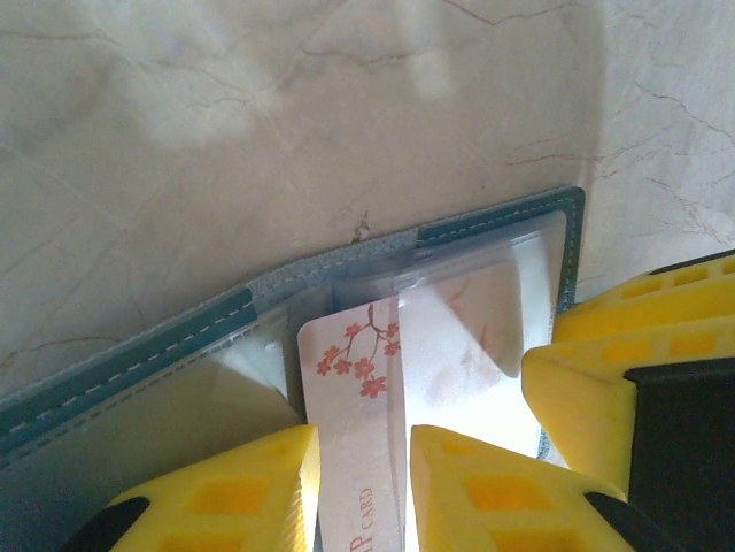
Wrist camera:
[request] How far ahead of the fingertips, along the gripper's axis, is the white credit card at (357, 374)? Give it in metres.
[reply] 0.008 m
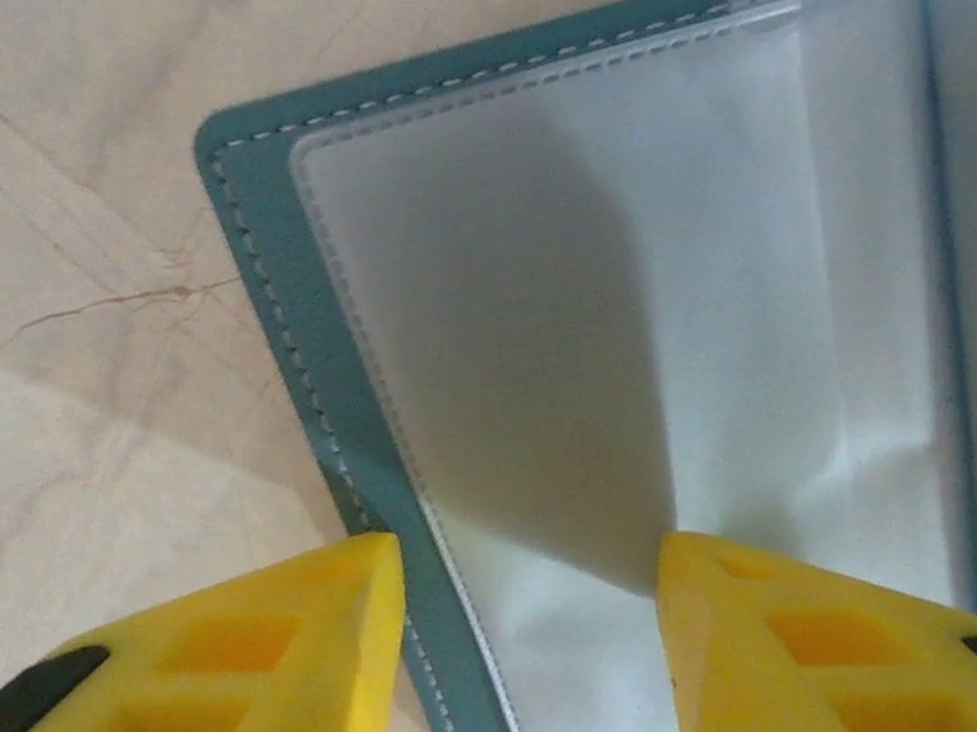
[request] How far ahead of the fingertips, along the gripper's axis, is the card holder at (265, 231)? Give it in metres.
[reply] 0.012 m
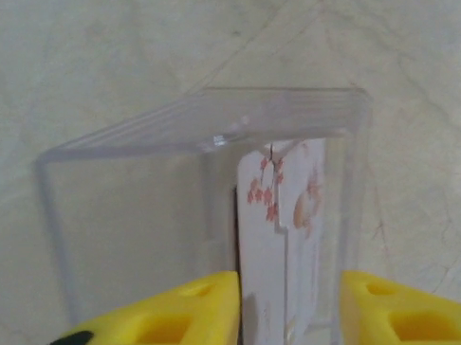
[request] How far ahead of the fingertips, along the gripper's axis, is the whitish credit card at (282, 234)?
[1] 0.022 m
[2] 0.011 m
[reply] [1]
